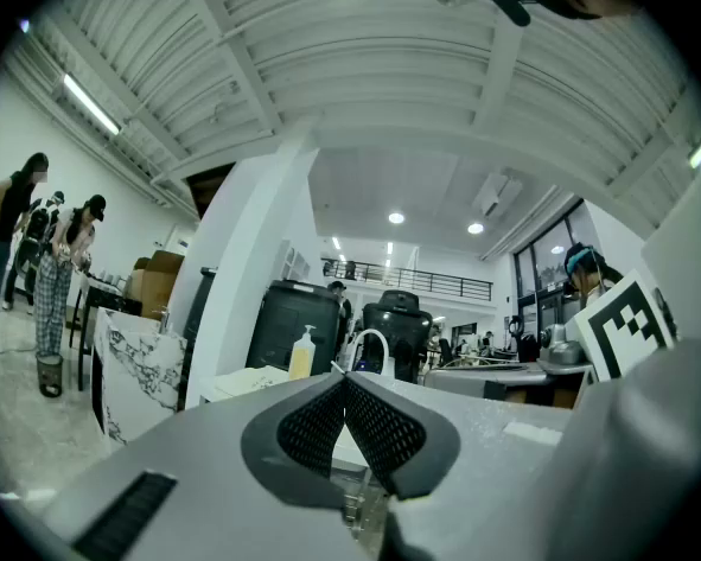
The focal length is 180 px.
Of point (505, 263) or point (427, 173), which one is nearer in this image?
point (427, 173)

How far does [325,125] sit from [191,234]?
12.955 ft

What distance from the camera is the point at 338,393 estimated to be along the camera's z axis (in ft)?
0.302

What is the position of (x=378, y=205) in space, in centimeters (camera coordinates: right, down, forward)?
(93.1, -243.6, 555.4)

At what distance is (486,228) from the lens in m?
5.221

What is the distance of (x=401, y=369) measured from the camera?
3.997ft

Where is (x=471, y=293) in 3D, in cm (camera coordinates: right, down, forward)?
(467.0, 49.7, 618.5)

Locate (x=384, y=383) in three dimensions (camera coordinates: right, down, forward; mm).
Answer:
(19, 58, 91)

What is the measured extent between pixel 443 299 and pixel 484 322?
1953 mm

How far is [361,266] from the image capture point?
24.189 ft

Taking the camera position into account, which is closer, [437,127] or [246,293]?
[246,293]

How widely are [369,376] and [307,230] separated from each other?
3786mm

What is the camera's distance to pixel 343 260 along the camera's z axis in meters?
7.234

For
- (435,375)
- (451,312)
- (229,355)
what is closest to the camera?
(435,375)

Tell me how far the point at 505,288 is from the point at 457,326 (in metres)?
2.311

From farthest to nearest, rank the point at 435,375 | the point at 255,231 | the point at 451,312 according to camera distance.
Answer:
1. the point at 451,312
2. the point at 255,231
3. the point at 435,375

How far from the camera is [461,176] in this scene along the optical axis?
12.948ft

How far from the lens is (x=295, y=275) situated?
2.995 meters

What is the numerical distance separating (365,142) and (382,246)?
570.5cm

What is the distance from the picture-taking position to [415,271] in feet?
22.021

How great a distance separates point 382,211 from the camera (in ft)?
18.878

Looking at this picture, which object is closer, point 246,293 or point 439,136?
point 246,293

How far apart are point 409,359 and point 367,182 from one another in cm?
494.4
